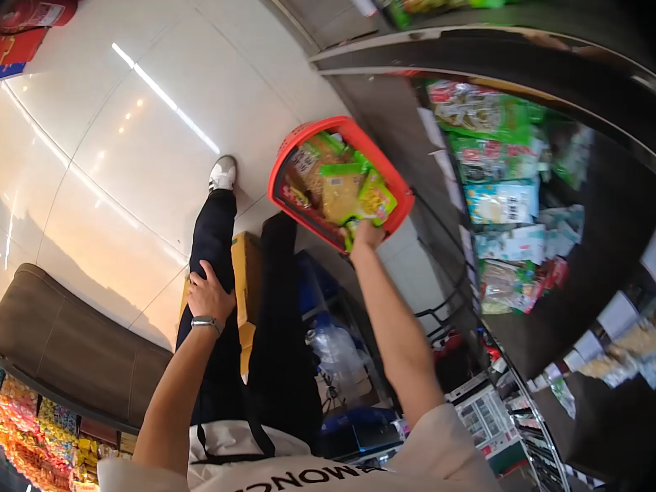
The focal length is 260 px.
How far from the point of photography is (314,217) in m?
0.84

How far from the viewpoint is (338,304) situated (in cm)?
141.2

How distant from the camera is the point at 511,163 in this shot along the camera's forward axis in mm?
413

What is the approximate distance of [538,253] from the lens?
0.60 m

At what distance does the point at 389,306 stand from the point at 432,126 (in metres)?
0.35

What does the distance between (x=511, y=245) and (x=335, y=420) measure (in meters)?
0.76

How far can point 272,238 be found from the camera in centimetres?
101.6

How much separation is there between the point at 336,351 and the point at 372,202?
57.1cm

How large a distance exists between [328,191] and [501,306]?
86.8 centimetres

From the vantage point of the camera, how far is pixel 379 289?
45.7cm

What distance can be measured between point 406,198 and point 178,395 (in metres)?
0.82

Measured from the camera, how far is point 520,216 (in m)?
0.52

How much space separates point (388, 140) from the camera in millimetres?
826

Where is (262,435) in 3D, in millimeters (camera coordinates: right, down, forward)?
(-108, 326, 340)

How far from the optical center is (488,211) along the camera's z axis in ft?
1.79

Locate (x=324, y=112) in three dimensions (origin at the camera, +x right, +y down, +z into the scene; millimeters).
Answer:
(-7, -509, 884)

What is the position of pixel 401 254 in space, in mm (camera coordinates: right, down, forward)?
(440, 48, 1497)
